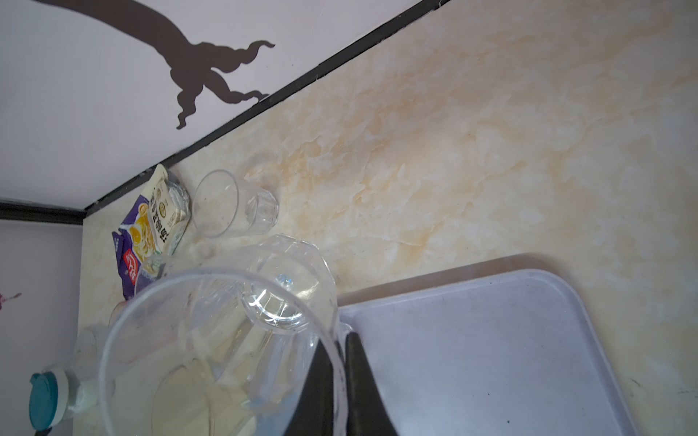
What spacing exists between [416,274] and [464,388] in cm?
11.1

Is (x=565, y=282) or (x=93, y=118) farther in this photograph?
(x=93, y=118)

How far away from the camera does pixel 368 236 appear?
0.312 m

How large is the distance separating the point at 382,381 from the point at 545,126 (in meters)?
0.311

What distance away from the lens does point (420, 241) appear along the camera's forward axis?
28.6 cm

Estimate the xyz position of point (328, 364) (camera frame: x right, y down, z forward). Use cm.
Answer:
(-0.3, 4.5, 7.5)

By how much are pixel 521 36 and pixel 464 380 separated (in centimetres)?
35.3

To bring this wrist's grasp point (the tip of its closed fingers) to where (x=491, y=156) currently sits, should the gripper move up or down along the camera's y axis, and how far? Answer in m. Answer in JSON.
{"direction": "up", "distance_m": 0.102}

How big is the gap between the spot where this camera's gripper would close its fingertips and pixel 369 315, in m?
0.215

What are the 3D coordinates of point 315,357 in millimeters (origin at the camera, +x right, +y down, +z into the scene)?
(-8, 46, 80)

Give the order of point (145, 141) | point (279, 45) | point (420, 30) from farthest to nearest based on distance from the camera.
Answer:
1. point (145, 141)
2. point (279, 45)
3. point (420, 30)

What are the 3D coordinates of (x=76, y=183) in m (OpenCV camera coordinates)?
(-0.603, -0.050, 0.561)

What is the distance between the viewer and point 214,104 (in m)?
0.448

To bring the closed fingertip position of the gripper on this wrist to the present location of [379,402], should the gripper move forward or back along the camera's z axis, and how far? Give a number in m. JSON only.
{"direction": "back", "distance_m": 0.032}

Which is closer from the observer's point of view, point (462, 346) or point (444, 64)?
point (462, 346)

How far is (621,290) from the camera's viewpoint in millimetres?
212

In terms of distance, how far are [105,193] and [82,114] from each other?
0.288m

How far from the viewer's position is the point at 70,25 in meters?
0.298

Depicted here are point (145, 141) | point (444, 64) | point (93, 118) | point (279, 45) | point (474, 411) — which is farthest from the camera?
point (145, 141)

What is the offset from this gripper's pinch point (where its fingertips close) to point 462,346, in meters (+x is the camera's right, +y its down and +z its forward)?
(0.128, 0.083, 0.156)

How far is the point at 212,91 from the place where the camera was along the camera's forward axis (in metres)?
0.423

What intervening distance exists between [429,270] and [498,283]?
66 millimetres

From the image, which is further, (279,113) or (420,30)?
(279,113)

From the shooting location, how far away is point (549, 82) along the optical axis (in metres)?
0.256

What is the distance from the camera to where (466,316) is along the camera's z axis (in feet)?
0.828

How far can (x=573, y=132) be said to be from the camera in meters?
0.242

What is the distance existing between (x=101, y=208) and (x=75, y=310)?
25.9 cm
